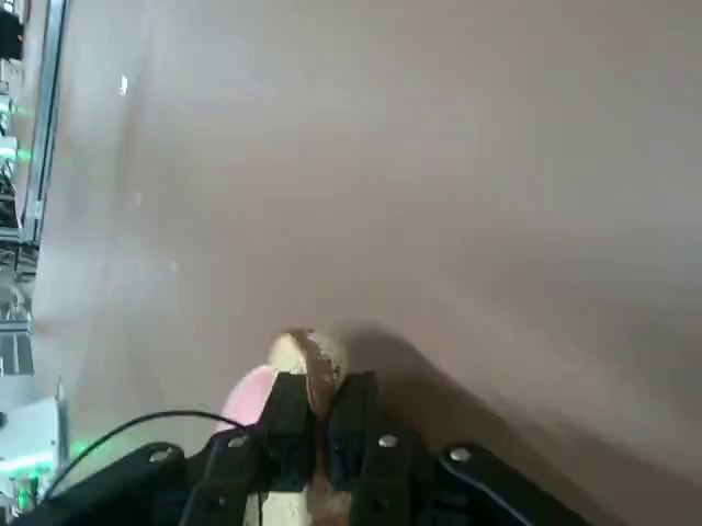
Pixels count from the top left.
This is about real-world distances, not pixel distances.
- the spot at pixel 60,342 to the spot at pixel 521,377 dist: 43.0 inches
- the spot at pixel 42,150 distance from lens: 70.4 inches
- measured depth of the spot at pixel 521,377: 6.5 inches
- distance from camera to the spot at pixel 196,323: 15.8 inches
